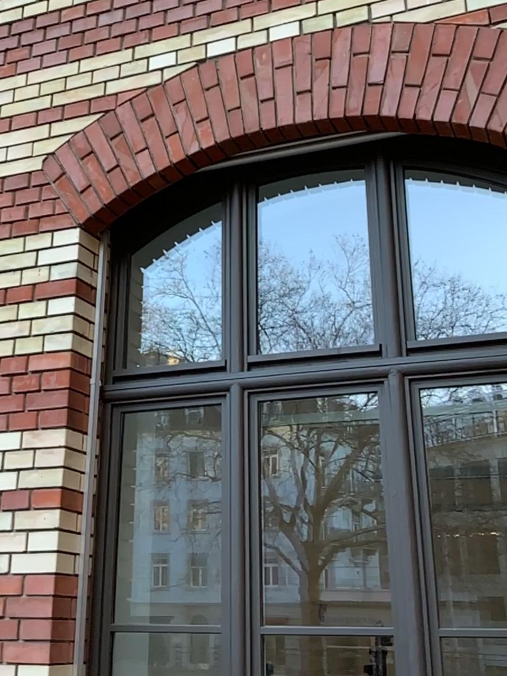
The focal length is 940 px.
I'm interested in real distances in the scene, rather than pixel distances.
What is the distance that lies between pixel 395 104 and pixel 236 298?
93cm

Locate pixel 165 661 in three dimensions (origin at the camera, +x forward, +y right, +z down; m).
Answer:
(4.65, -0.42, 1.53)

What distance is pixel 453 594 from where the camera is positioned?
120 inches

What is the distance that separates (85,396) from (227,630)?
955mm

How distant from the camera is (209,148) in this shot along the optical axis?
3.48 m

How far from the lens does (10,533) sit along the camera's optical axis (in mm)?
3338

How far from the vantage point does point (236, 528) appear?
329 centimetres

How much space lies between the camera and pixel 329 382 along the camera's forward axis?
3362 millimetres

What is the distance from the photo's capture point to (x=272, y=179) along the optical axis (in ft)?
12.1

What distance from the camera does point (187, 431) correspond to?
15.7 ft

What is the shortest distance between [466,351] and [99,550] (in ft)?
4.85

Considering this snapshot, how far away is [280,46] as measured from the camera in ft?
11.4

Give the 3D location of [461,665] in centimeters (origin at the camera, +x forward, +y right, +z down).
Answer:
(298, 63, 98)

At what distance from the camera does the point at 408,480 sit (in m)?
3.16

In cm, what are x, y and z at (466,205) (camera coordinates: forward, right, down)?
(400, 91, -56)
